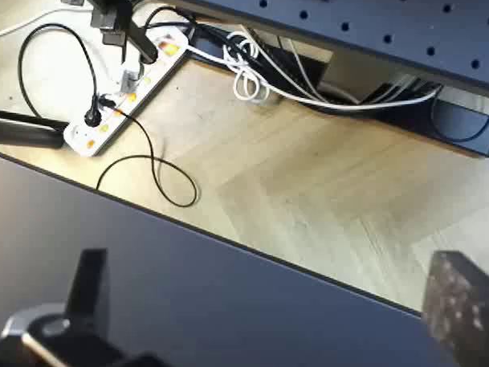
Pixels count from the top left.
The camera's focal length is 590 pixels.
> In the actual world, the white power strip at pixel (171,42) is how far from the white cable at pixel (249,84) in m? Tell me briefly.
My estimate is 0.180 metres.
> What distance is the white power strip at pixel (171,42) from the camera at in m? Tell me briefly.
Its depth is about 1.194 metres.
